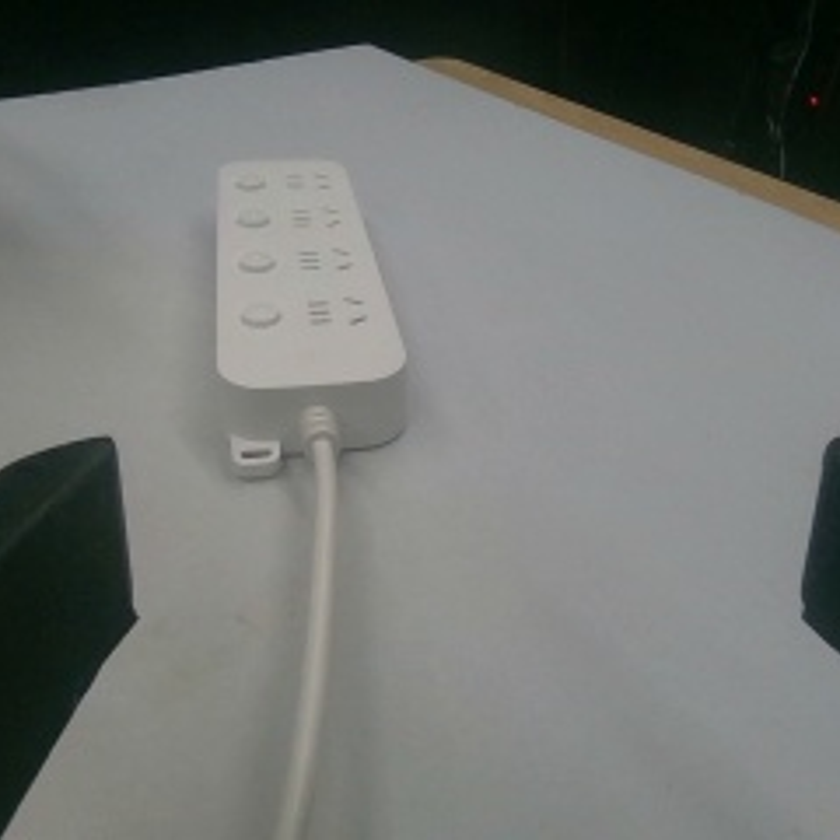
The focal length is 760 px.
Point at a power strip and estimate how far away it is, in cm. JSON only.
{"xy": [309, 351], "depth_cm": 26.9}
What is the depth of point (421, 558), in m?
0.237
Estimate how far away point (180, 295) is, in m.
0.355
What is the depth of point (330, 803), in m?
0.178
